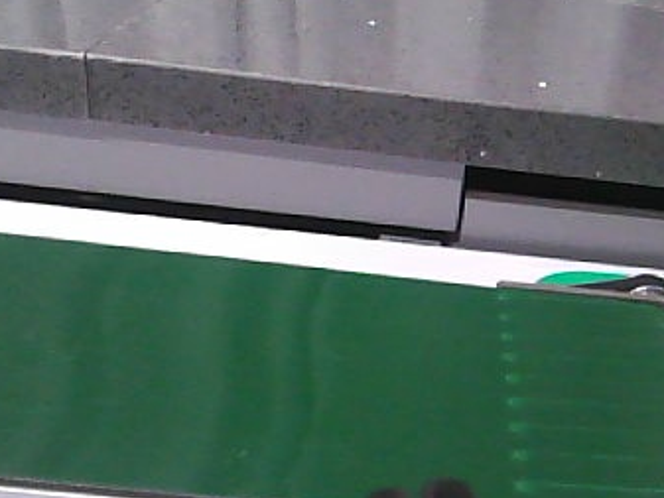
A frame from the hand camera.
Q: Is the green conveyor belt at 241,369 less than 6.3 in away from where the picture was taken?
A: No
